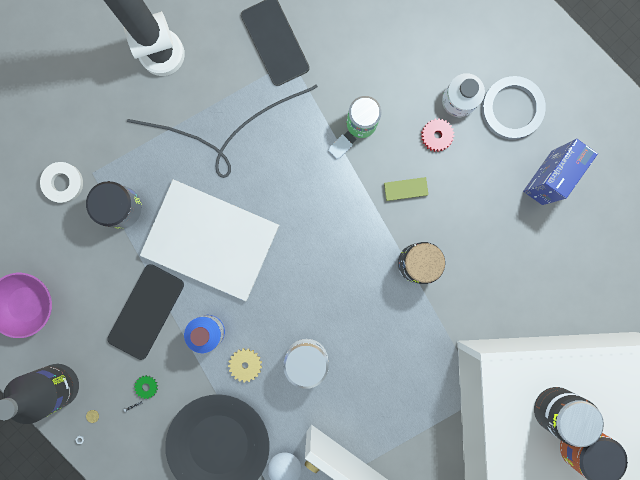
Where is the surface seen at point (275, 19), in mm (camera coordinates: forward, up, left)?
(1791, 383, 77)

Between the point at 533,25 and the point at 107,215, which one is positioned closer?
the point at 107,215

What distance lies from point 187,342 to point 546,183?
63.3 cm

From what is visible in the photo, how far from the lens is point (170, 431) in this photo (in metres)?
1.76

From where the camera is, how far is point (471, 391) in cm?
177.2

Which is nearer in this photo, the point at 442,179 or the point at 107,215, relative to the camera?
the point at 107,215

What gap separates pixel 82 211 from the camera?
1.79m

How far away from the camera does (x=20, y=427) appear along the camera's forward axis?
8.542 feet

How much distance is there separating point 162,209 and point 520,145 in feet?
2.07

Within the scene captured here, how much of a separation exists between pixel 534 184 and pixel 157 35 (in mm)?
660

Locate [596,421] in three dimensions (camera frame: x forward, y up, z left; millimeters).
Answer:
(1372, -241, -368)

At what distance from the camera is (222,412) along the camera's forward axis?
1.77m

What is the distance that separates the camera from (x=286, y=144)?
1794 millimetres

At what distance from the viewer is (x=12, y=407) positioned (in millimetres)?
1483

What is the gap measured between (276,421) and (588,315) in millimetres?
571

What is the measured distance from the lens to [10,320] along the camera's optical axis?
177.7 centimetres
